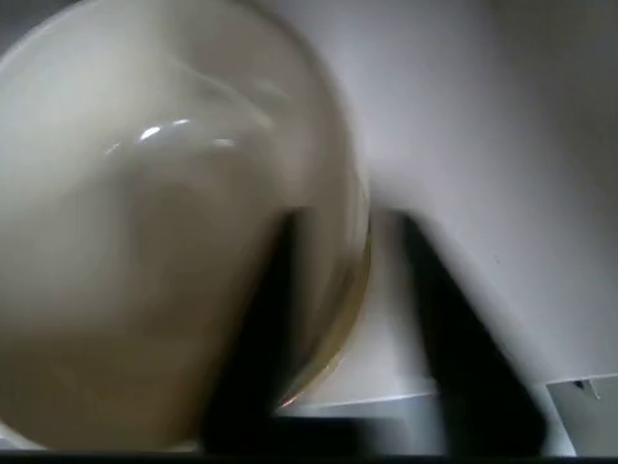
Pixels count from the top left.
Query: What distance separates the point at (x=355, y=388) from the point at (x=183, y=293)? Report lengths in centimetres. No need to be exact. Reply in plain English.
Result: The actual distance between the point at (x=355, y=388) and the point at (x=183, y=293) is close to 8 centimetres.
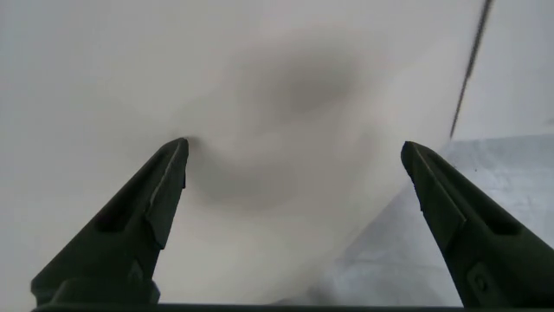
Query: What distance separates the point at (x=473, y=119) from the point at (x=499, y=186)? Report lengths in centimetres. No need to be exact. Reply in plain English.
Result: The actual distance between the point at (x=473, y=119) and the point at (x=499, y=186) is close to 23 centimetres.
